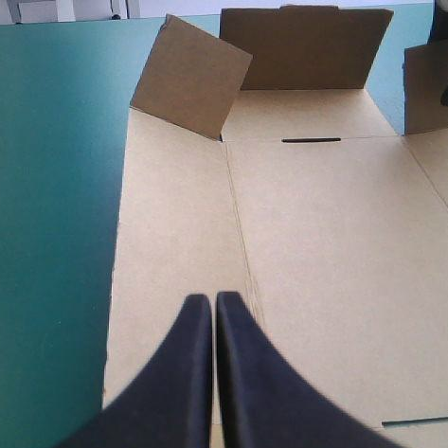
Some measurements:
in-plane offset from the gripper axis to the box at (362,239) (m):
0.12 to the right; 0.09 down
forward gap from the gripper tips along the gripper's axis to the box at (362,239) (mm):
238
